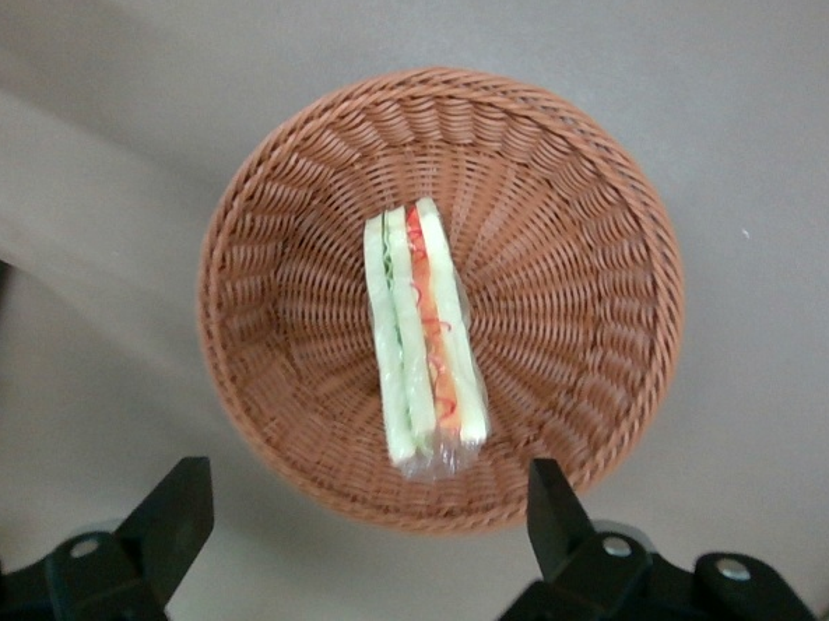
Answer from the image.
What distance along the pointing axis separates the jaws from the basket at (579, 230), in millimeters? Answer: approximately 204 millimeters
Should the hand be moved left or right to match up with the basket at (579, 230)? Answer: right
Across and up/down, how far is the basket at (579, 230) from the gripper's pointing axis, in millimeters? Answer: right by 121 millimeters and up by 60 millimeters
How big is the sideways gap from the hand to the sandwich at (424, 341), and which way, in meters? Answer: right by 0.018 meters
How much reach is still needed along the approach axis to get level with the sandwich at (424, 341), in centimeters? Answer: approximately 12.6 centimeters
